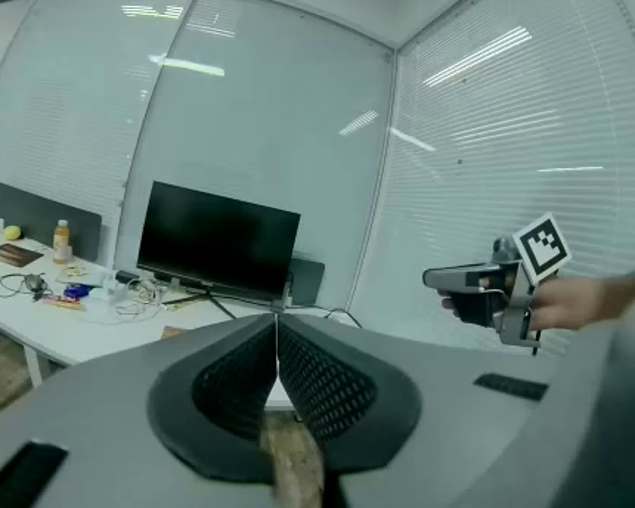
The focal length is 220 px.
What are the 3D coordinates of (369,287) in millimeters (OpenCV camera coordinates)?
(273, 176, 1190)

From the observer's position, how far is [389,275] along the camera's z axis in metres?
1.076

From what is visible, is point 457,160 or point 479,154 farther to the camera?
point 457,160

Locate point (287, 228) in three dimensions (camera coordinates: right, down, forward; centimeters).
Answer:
(-11.9, -10.1, 87.8)

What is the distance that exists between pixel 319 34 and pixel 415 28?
1.984 feet

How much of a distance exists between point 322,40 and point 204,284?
141.0 centimetres

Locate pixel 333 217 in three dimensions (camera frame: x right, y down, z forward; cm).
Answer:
(8.2, -18.4, 114.7)

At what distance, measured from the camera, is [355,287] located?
128.3 cm

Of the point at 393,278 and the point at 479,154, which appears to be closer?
the point at 479,154

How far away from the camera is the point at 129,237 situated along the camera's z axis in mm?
810

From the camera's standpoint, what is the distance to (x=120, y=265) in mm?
821

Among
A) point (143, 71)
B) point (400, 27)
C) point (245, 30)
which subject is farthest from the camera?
point (400, 27)

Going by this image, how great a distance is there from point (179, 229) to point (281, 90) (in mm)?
825

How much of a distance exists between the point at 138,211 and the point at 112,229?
0.494ft

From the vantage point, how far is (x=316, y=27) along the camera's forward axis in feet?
2.855

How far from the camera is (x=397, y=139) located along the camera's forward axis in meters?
1.112

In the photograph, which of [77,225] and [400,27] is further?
[400,27]

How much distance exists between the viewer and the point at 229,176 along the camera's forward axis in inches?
36.10

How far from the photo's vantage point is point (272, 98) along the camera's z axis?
2.935ft

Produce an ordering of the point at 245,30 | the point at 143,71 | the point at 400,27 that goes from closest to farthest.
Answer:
the point at 143,71 → the point at 245,30 → the point at 400,27

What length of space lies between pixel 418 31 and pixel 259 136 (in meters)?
1.195

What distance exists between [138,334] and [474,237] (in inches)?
43.95

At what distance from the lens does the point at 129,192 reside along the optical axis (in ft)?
2.507
